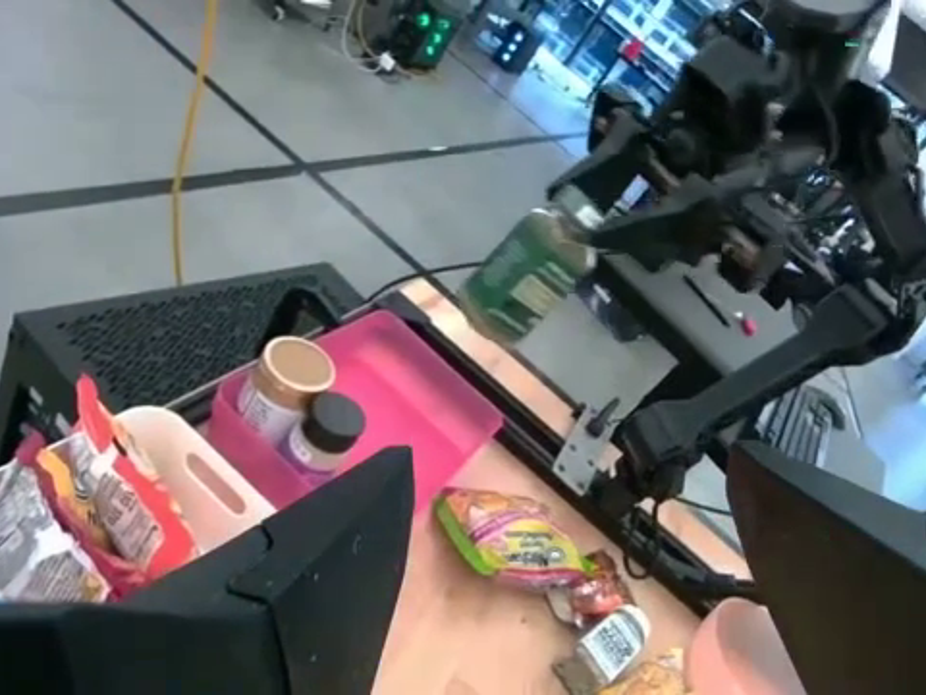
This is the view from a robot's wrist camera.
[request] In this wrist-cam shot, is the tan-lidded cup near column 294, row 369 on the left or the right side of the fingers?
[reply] Left
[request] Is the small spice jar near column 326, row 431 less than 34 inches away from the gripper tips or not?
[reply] Yes
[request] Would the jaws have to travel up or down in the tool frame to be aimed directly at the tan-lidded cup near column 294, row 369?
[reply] Down
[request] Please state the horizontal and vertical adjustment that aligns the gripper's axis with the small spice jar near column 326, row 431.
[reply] Left 5.8 inches; down 6.1 inches
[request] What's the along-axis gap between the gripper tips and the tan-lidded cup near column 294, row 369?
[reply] 14.0 inches
